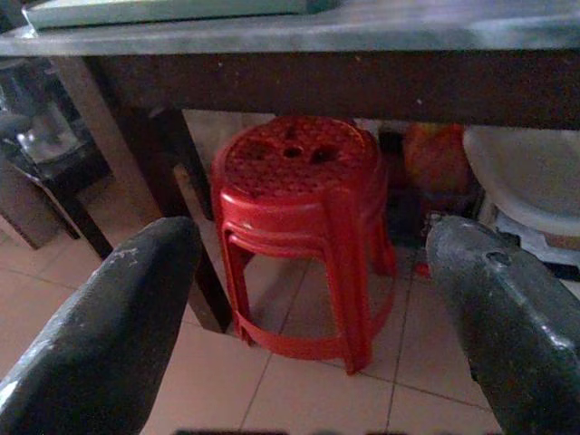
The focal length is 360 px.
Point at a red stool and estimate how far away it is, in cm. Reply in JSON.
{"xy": [299, 217], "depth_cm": 57.8}
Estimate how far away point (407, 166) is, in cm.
92.0
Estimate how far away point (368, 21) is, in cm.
34.0
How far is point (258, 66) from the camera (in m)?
0.40
